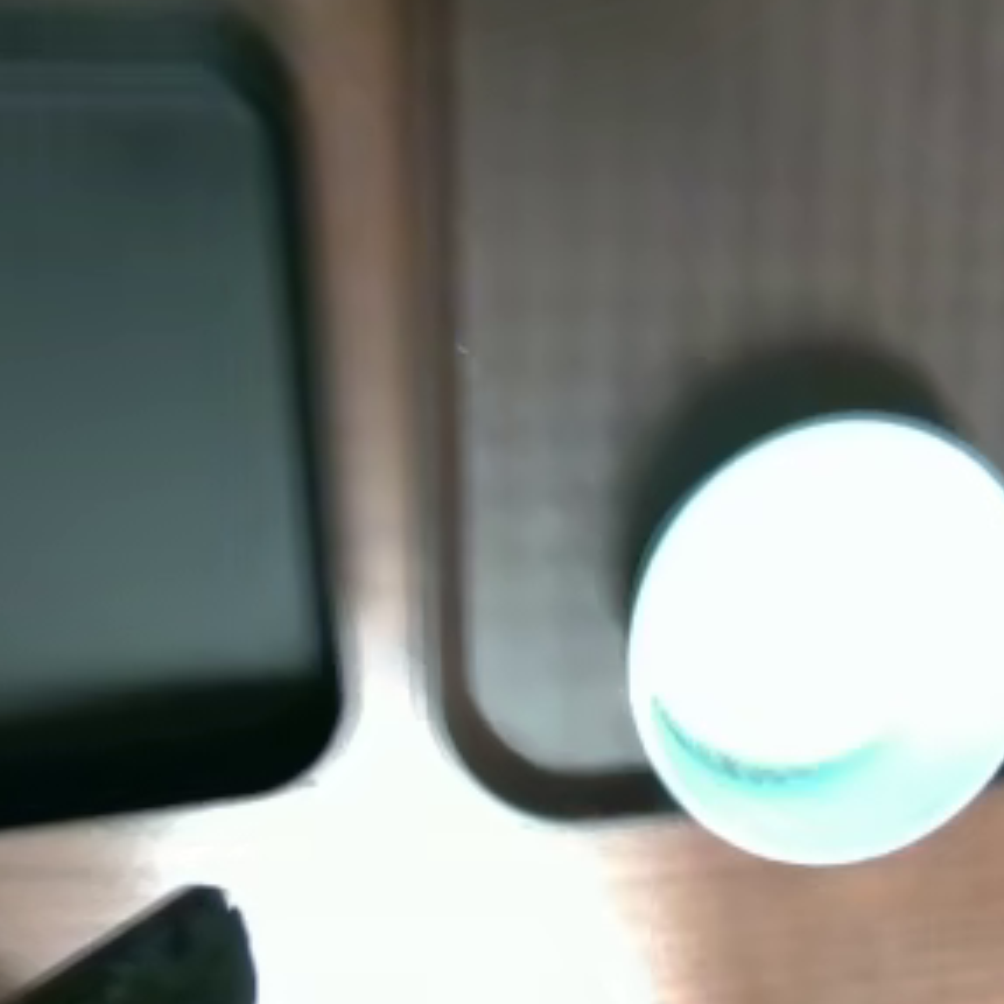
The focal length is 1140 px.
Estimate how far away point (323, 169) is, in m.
0.283
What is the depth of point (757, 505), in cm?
32.3
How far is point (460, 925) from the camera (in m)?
0.329
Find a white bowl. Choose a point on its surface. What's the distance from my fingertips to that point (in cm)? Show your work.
Where the fingertips would meet: at (647, 941), depth: about 9.5 cm
White bowl: at (837, 638), depth: about 34.3 cm
Ahead = object depth - fingertip depth = 34.3 - 9.5 = 24.8 cm
Right of the fingertips: about 5.5 cm
Down from the fingertips: about -0.4 cm
Distance = sqrt(ahead^2 + right^2 + down^2) = sqrt(24.8^2 + 5.5^2 + (-0.4)^2) = 25.4 cm
